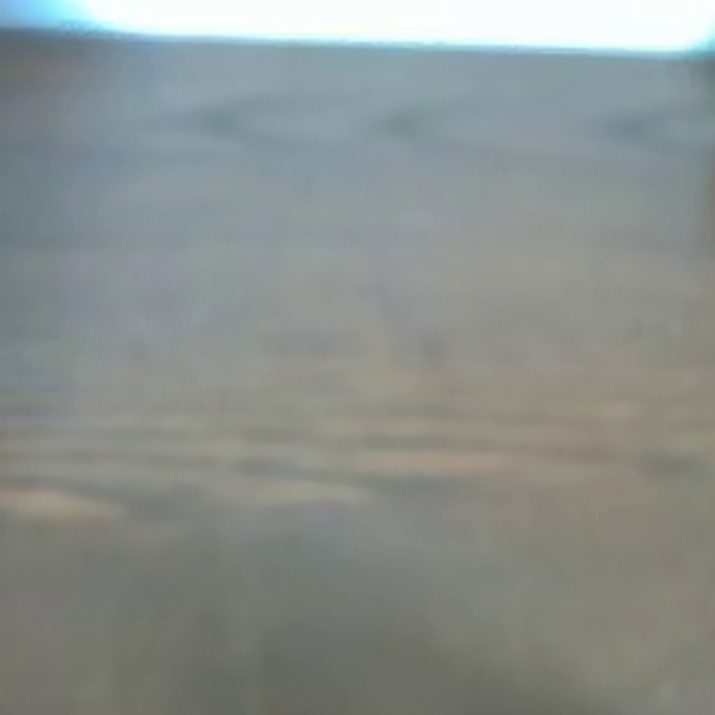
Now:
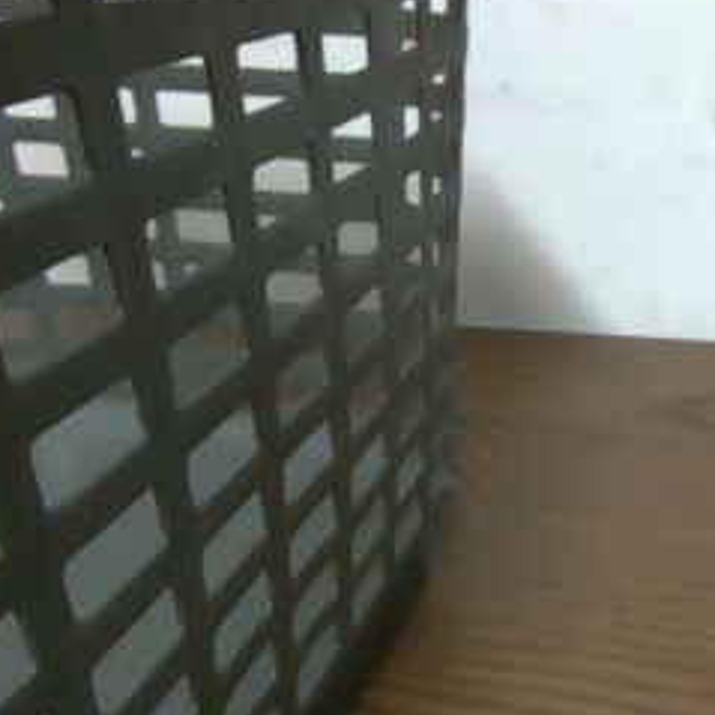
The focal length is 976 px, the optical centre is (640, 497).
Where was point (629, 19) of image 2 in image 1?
out of view
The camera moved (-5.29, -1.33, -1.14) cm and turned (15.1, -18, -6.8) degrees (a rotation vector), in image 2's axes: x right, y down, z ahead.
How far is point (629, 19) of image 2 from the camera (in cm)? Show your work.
Match in image 1: out of view, so can't triangulate
Depth by eye ≈ 51.6 cm
